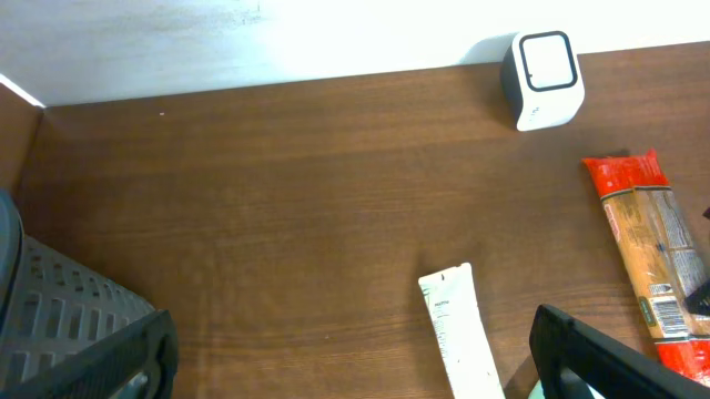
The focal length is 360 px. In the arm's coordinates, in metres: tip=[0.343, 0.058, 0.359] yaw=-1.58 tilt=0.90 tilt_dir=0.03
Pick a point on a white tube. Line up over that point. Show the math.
White tube: pixel (447, 286)
Going straight down, the gripper lands at: (370, 360)
Error right in the picture ≈ 0.095 m
Error up in the picture ≈ 0.083 m
Picture right, in the arm's axes = (cos(yaw), sin(yaw)) = (cos(-1.58), sin(-1.58)) = (-0.009, -1.000)
Picture up, in the arm's axes = (-sin(yaw), cos(yaw)) = (1.000, -0.009)
Move = error right * picture right + error up * picture up = 0.095 * (-0.009, -1.000) + 0.083 * (1.000, -0.009) = (0.082, -0.096) m
Target = tip + move = (0.343, 0.058) + (0.082, -0.096) = (0.425, -0.038) m
Distance to move = sqrt(0.082^2 + (-0.096)^2) = 0.126 m
Already lined up (within 0.02 m)? 0.126 >= 0.02, so no
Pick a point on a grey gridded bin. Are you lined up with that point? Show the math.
Grey gridded bin: pixel (68, 306)
Going straight down, the gripper lands at: (370, 360)
Error right in the picture ≈ -0.234 m
Error up in the picture ≈ 0.032 m
Picture right, in the arm's axes = (cos(yaw), sin(yaw)) = (cos(-1.58), sin(-1.58)) = (-0.009, -1.000)
Picture up, in the arm's axes = (-sin(yaw), cos(yaw)) = (1.000, -0.009)
Move = error right * picture right + error up * picture up = -0.234 * (-0.009, -1.000) + 0.032 * (1.000, -0.009) = (0.034, 0.234) m
Target = tip + move = (0.343, 0.058) + (0.034, 0.234) = (0.377, 0.292) m
Distance to move = sqrt(0.034^2 + 0.234^2) = 0.236 m
Lined up (within 0.02 m)? 0.236 >= 0.02, so no
